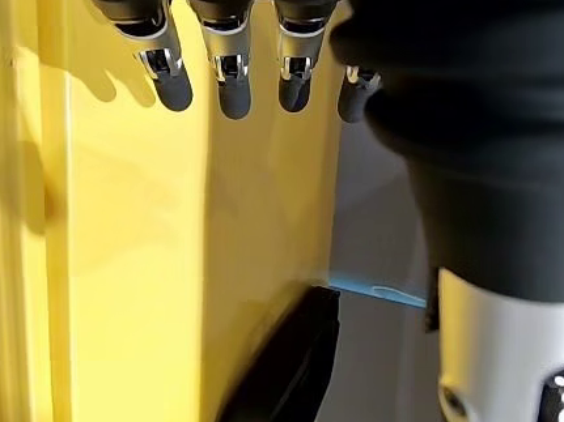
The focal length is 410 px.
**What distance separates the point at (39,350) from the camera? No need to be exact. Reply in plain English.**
Around 160 mm.

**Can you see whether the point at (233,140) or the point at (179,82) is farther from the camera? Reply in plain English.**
The farther one is the point at (233,140).

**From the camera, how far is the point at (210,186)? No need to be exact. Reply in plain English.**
The camera is 271 mm from the point at (210,186).

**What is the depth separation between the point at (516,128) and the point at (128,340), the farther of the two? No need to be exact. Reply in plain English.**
The point at (128,340) is 160 mm farther back.

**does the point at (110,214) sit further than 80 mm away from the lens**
Yes

